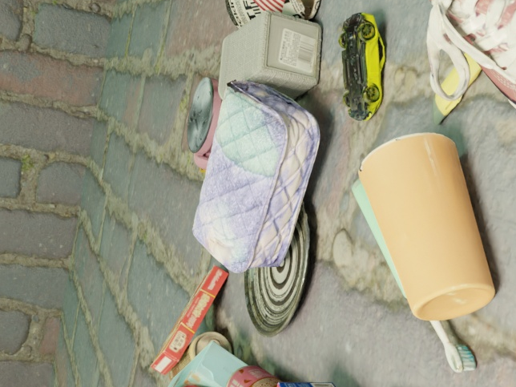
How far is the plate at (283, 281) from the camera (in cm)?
85.5
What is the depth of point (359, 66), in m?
0.705
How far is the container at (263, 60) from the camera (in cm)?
89.0
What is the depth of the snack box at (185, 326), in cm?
103.3
